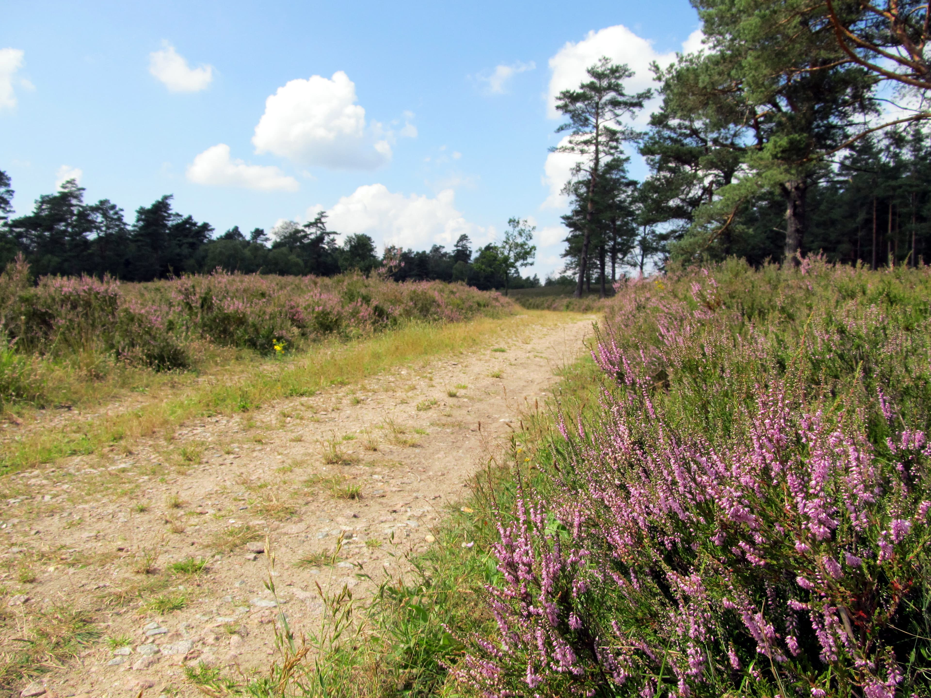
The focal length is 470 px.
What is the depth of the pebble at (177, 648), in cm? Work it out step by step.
Opposite edges: (160, 649), (193, 646)
Physical span ≈ 15.6 cm
Apparent span = √((193 - 160)² + (649 - 646)²) = 33 px
Distance from the camera = focal length × physical span / apparent span = 470 × 15.6 / 33 = 222.2 cm
